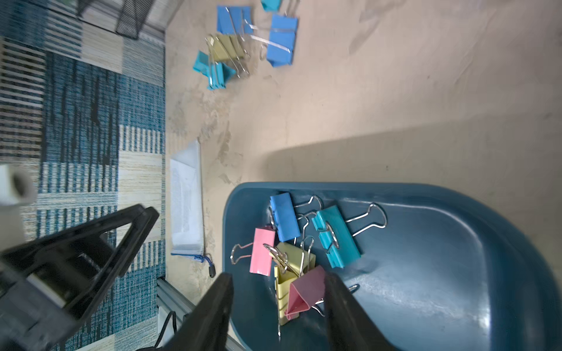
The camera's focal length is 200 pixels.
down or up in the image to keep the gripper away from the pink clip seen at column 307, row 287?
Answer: Up.
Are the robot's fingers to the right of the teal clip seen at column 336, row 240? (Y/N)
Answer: N.
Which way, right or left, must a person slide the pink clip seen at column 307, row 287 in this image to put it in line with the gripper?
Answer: Left.
